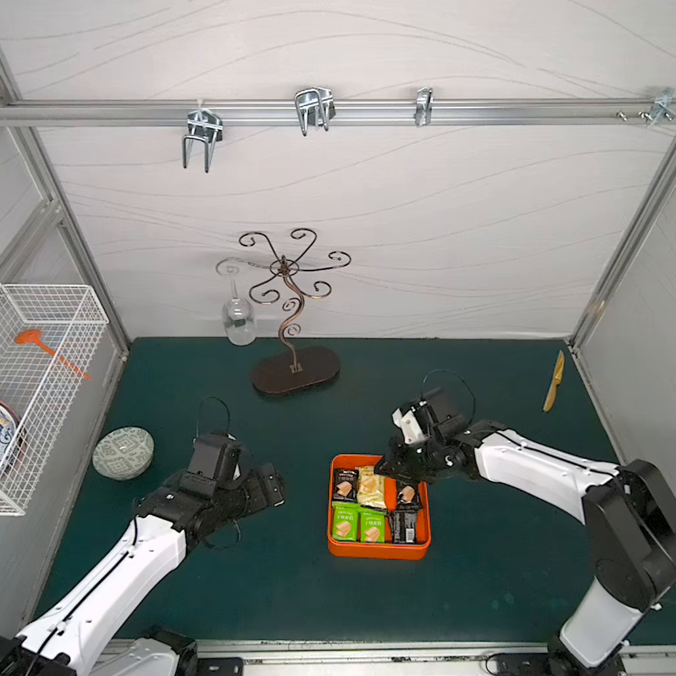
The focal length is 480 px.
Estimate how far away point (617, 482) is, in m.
0.52
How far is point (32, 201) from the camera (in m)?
0.91
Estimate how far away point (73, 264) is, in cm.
104.2
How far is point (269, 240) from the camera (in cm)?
96.8
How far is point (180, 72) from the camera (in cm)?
79.8
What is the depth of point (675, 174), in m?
0.91
